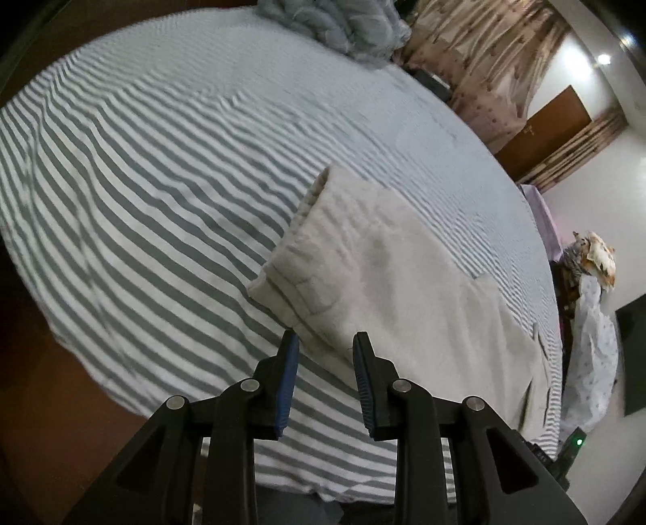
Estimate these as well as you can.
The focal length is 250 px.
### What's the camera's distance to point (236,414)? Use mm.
Roughly 63 mm from the viewpoint.

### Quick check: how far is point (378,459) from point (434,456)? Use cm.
Close to 22.1 cm.

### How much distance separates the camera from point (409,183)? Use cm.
About 37.2 cm from the camera.

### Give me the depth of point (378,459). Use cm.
Maybe 20.9 cm.

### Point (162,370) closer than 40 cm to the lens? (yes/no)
yes

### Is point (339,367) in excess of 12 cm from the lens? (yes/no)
yes

